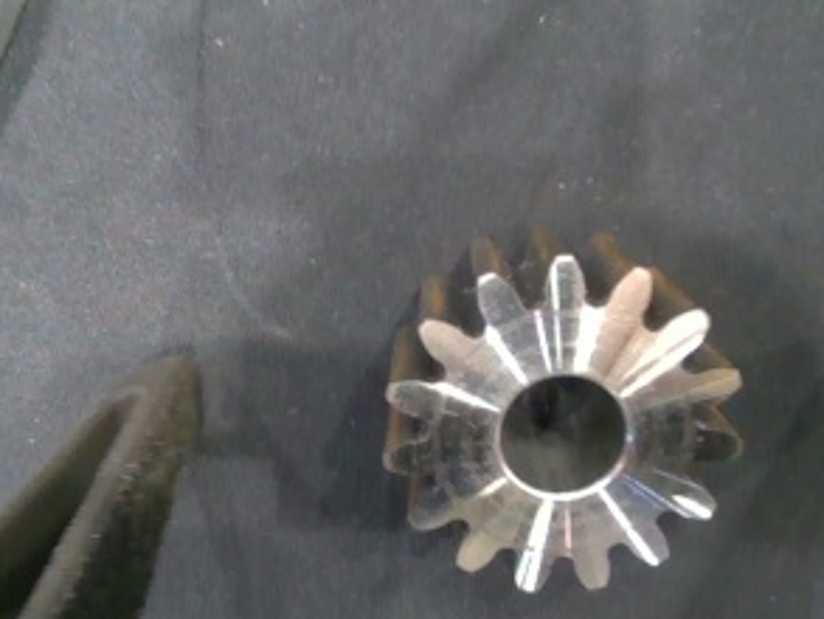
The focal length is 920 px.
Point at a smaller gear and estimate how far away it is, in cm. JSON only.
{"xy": [561, 423], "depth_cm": 11.3}
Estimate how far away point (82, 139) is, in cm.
11.8
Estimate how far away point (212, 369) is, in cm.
12.9
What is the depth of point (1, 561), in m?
0.086
